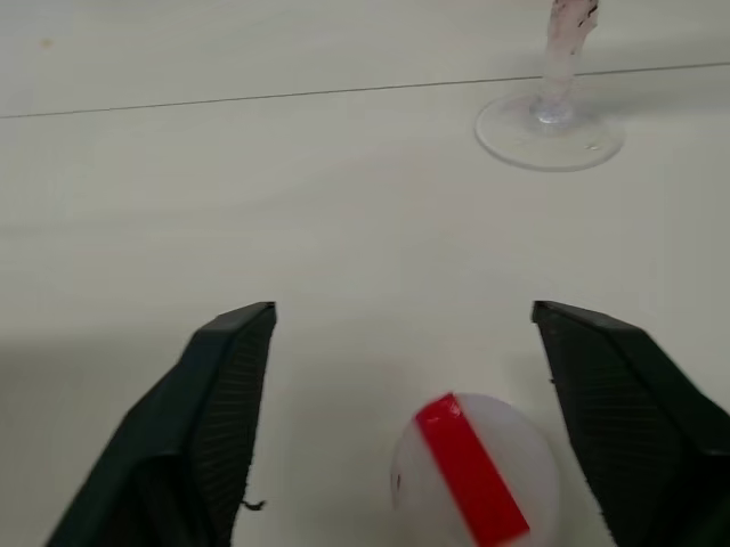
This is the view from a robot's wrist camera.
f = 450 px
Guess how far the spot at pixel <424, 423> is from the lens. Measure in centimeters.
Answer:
11.9 centimeters
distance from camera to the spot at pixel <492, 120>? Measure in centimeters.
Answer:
26.5 centimeters
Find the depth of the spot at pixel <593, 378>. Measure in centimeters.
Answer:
7.8 centimeters
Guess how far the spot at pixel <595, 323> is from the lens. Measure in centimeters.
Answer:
7.9 centimeters
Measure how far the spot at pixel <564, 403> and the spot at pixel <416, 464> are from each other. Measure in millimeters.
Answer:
44 millimeters
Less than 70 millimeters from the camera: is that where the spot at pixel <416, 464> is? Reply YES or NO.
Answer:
NO
